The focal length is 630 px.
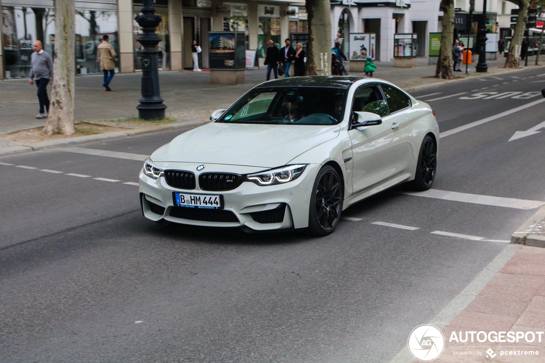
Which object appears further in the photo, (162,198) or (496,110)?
(496,110)

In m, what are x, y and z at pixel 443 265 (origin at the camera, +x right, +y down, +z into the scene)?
(1.43, 0.70, 5.28)

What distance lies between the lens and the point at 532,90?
2525cm

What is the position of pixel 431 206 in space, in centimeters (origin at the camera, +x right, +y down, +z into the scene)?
(187, 30, 746)

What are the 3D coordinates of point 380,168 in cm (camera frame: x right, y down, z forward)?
(120, -15, 707)

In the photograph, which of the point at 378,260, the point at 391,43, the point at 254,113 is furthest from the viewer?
the point at 391,43

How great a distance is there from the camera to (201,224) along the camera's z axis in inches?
228

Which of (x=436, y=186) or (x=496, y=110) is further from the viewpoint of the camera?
(x=496, y=110)

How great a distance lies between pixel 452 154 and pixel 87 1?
893 inches

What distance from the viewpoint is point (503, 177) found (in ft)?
29.9

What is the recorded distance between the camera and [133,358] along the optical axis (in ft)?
12.0

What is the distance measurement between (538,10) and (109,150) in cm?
4929

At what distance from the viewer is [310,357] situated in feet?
12.0

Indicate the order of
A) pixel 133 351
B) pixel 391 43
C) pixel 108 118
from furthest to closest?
pixel 391 43 → pixel 108 118 → pixel 133 351

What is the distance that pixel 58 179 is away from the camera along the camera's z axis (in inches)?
364

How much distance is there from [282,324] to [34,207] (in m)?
4.53

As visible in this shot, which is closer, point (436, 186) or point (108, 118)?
point (436, 186)

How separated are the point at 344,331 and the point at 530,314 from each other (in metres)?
1.23

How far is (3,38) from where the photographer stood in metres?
25.6

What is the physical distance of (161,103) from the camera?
51.8ft

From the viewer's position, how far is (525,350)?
140 inches

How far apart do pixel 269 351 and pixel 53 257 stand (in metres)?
2.69

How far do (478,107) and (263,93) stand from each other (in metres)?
13.2
